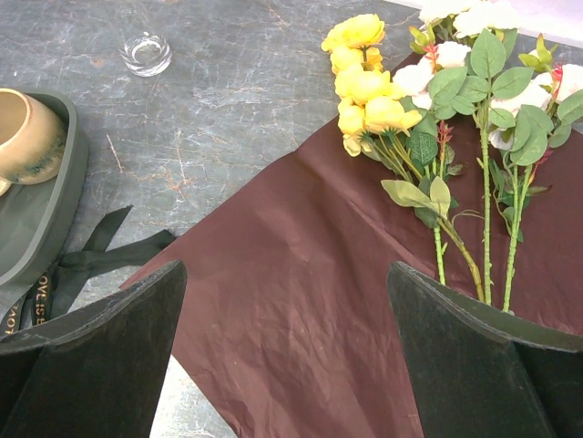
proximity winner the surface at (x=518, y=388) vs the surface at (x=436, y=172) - The surface at (x=518, y=388)
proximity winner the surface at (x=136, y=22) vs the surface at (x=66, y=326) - The surface at (x=66, y=326)
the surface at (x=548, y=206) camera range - 41 cm
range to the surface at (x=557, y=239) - 40 cm
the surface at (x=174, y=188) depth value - 45 cm
